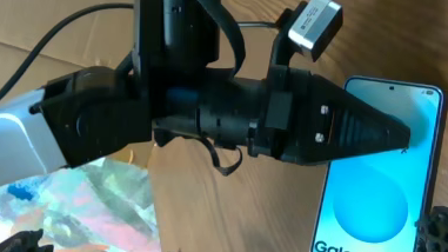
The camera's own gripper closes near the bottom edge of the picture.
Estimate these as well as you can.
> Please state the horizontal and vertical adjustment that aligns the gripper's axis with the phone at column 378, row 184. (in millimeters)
right 120mm; down 100mm
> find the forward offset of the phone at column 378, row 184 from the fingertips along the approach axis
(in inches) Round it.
7in
